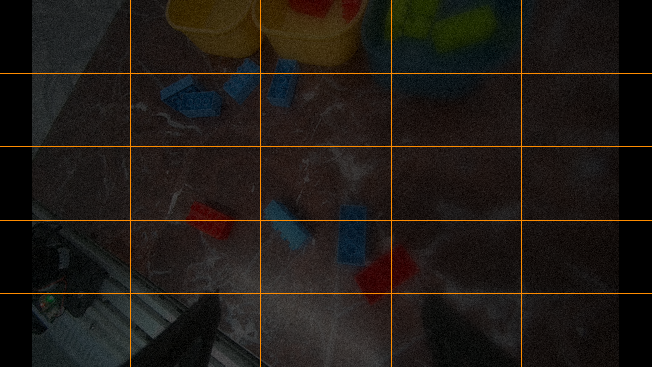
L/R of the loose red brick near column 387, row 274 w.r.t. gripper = right
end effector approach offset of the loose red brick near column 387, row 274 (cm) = 10.1
